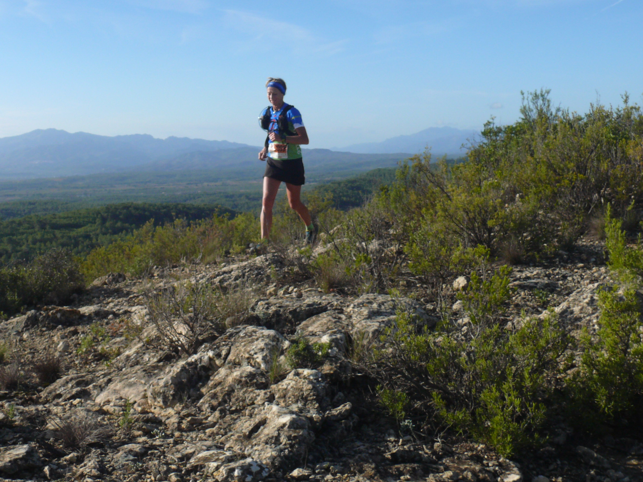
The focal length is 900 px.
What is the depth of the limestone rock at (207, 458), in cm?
335.0
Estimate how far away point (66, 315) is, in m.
6.44
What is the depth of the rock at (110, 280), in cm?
670.0
